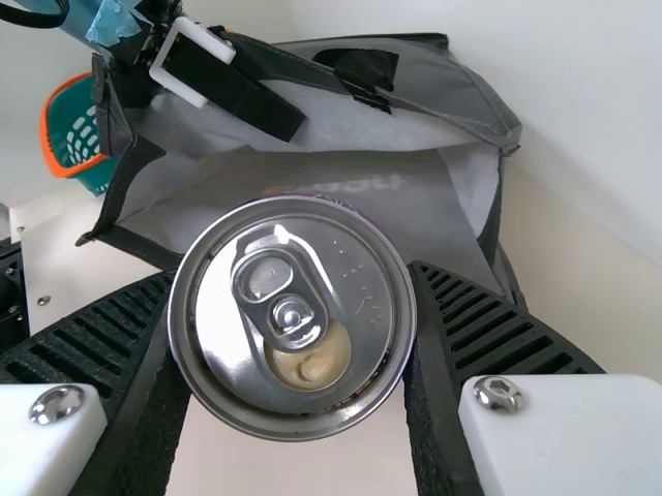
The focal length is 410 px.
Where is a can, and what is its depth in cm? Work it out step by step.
Location: (293, 307)
Edges: (168, 317), (415, 317)
Apparent size = 415 − 168 = 247 px
Actual size ≈ 5.5 cm
Depth = focal length × actual size ÷ apparent size = 410 × 5.5 ÷ 247 = 9.1 cm
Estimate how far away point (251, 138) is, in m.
0.290
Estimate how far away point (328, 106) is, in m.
0.281
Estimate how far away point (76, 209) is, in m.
0.575
